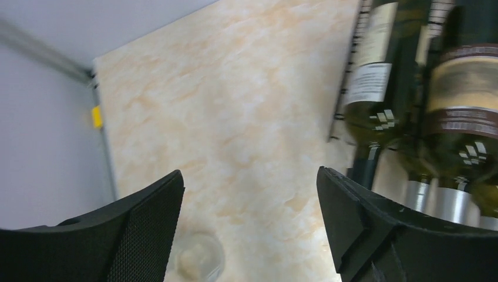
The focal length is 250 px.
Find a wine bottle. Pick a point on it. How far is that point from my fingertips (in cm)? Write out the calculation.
Where the fingertips would meet: at (253, 174), depth ~ 14.9 cm
Wine bottle: at (377, 100), depth ~ 26.5 cm
Ahead = object depth - fingertip depth = 26.5 - 14.9 = 11.6 cm
Right of the fingertips ~ 13.1 cm
Down from the fingertips ~ -6.2 cm
Straight-line distance = sqrt(ahead**2 + right**2 + down**2) = sqrt(11.6**2 + 13.1**2 + (-6.2)**2) = 18.6 cm
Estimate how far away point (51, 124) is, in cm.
49.0
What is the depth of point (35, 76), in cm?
49.4
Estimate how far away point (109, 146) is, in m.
0.537
